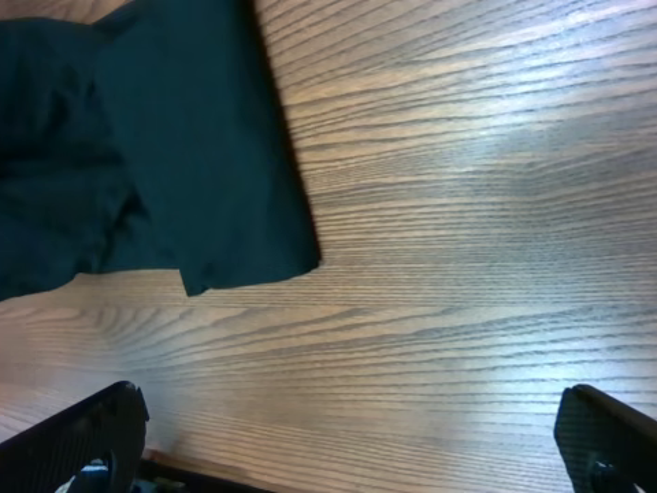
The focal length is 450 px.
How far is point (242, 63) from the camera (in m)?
0.30
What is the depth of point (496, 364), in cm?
30.4
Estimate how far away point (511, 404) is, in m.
0.31
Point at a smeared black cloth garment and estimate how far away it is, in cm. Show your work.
Location: (106, 155)
Edge pixels: (88, 27), (124, 269)
Size in the image = sqrt((124 - 88)^2 + (269 - 27)^2) = 245 px
Real size ≈ 21.5 cm
Depth = focal length * real size / size in the image = 450 * 21.5 / 245 = 39.5 cm
